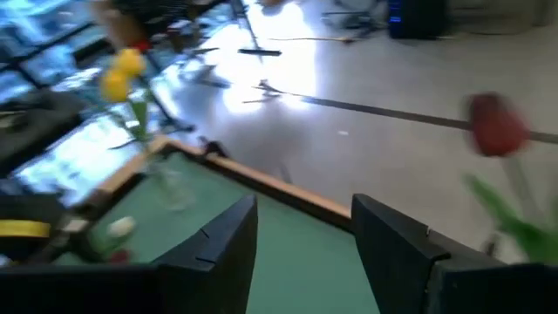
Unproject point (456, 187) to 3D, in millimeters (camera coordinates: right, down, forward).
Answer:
(875, 155, 1439)

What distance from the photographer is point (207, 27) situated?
350.4 centimetres

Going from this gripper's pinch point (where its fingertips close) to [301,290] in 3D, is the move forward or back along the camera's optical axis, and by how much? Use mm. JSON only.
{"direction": "forward", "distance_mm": 328}

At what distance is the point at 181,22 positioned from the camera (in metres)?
2.213

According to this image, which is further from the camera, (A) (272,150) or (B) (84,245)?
(A) (272,150)

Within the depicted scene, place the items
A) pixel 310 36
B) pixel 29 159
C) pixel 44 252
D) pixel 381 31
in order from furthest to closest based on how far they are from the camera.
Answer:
1. pixel 310 36
2. pixel 381 31
3. pixel 29 159
4. pixel 44 252

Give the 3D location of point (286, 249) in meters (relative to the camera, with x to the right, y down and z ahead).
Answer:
(0.003, 0.160, 0.493)

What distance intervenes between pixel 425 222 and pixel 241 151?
1.334 meters

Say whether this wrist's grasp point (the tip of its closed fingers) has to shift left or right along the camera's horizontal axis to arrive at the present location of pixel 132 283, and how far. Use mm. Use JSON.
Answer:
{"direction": "left", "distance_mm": 29}

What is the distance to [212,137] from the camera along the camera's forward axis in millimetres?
2398

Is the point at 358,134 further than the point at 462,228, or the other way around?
the point at 358,134

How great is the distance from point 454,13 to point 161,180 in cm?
307.4

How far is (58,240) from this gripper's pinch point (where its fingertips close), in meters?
0.391

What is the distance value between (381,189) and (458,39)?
5.588ft

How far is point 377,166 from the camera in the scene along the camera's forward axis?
5.521 feet

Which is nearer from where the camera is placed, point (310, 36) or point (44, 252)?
point (44, 252)

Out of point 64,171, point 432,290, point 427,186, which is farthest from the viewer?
point 64,171

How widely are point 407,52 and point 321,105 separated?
0.941 meters

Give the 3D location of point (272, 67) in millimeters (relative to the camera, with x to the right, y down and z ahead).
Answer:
(-129, -947, 2991)

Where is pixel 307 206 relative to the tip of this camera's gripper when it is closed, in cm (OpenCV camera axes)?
(3.2, 7.3, 42.4)

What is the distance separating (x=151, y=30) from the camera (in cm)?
207.1

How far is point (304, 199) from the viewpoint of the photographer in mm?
545

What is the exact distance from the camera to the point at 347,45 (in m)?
2.862

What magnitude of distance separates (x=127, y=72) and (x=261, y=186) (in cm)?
32.1

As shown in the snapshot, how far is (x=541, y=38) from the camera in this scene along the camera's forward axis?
2.075 m

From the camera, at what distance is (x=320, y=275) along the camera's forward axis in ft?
1.460

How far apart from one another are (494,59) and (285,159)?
1701 mm
